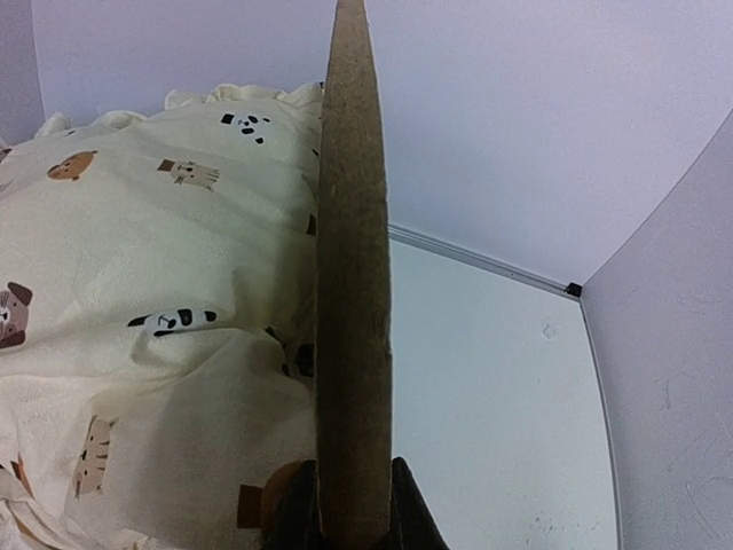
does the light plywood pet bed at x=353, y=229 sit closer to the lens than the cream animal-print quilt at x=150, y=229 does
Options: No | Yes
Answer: Yes
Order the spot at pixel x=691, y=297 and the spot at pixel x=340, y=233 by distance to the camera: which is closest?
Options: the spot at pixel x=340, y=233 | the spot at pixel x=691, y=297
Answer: the spot at pixel x=340, y=233
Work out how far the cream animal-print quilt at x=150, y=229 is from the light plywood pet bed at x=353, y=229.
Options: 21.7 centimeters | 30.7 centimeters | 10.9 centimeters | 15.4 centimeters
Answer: 10.9 centimeters
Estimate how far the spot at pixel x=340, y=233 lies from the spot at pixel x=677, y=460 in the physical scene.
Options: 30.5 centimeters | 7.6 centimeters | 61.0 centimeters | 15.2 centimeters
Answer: 61.0 centimeters
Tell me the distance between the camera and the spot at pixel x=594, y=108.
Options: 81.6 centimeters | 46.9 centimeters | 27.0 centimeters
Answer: 46.9 centimeters
